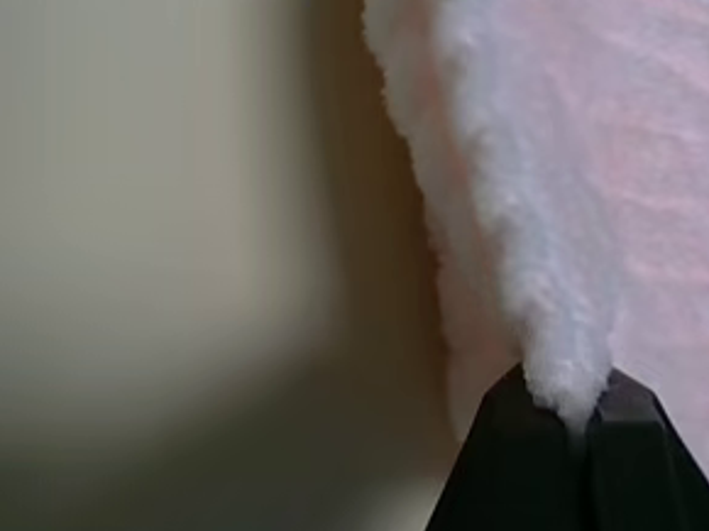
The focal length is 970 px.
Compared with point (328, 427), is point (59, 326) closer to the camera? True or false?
True
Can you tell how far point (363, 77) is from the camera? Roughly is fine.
13 cm from the camera.
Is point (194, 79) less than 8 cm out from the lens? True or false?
False
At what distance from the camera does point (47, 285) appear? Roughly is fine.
Roughly 10 cm.
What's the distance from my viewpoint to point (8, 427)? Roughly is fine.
Its depth is about 10 cm.
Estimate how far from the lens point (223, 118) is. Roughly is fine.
Somewhere near 12 cm.
